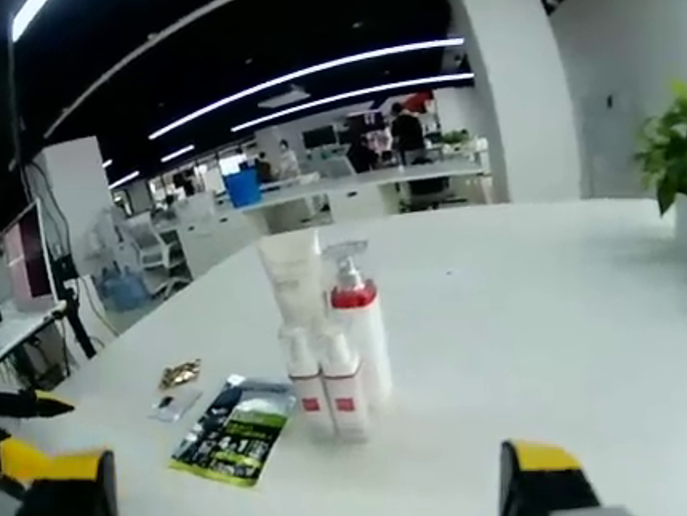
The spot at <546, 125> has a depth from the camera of 214 centimeters.
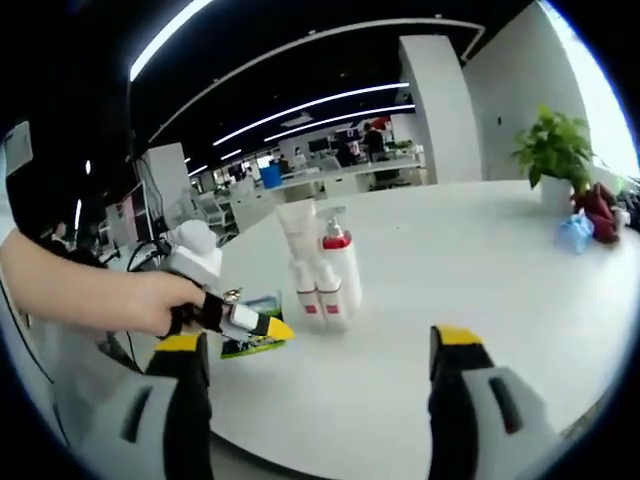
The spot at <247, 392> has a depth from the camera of 21 centimeters.
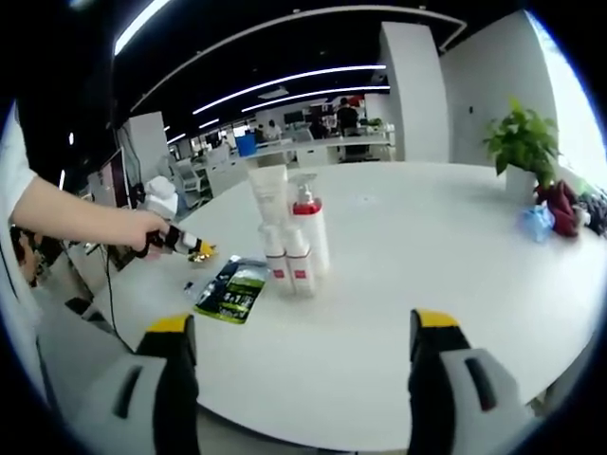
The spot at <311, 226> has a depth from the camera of 27 centimeters.
